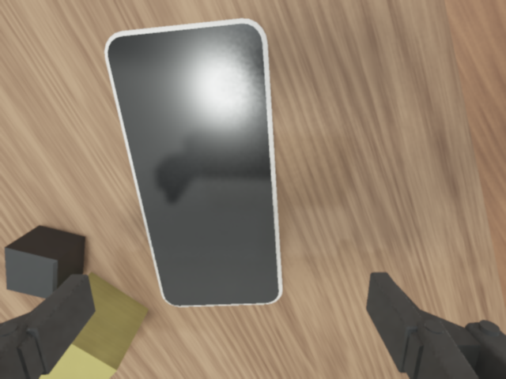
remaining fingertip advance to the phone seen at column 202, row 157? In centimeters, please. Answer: 4.8 centimeters more.
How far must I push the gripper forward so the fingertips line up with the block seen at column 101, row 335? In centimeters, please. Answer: Around 3.3 centimeters forward.
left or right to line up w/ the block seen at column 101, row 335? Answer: Left, that's it.
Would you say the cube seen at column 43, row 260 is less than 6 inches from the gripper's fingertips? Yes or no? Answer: Yes
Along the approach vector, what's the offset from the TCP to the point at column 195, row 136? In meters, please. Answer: 0.048 meters in the pointing direction.
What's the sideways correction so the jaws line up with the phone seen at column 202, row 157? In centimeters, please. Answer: Probably 1.6 centimeters to the left.
